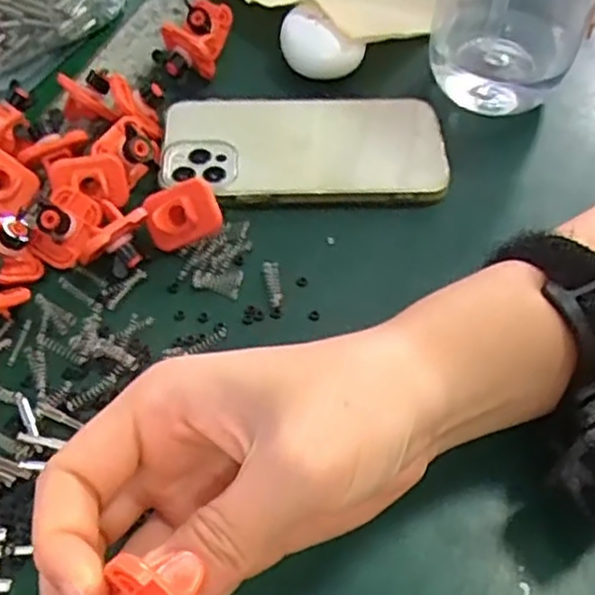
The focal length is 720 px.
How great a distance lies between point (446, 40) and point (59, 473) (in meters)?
0.321

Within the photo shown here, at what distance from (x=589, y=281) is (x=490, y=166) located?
6.18 inches

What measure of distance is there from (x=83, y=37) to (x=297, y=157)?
18.1cm

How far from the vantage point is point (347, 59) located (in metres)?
0.403

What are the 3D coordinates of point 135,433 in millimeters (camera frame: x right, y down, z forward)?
(-43, 36, 189)

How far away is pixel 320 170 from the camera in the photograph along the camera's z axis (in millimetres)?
368

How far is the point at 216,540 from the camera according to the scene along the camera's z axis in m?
0.175

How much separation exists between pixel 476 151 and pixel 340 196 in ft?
0.296

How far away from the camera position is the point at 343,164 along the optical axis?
0.370 metres

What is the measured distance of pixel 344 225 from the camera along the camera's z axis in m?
0.353

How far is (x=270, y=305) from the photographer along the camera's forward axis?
322 mm

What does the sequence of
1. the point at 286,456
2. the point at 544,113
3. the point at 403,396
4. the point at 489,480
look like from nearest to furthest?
the point at 286,456 < the point at 403,396 < the point at 489,480 < the point at 544,113

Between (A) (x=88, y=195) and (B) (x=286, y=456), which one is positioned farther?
(A) (x=88, y=195)

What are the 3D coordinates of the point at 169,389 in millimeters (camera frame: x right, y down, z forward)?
(-34, 25, 191)

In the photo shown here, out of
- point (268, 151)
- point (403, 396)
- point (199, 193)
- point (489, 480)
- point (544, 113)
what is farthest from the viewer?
point (544, 113)

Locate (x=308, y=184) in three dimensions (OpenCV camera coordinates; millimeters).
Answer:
(6, -56, 364)

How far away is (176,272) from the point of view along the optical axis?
0.332 m

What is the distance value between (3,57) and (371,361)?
331 millimetres

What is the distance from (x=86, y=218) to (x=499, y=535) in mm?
223

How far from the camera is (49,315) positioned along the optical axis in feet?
1.026

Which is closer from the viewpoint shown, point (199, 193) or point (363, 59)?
point (199, 193)

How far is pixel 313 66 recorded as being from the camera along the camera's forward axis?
41.2 cm

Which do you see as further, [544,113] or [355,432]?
[544,113]
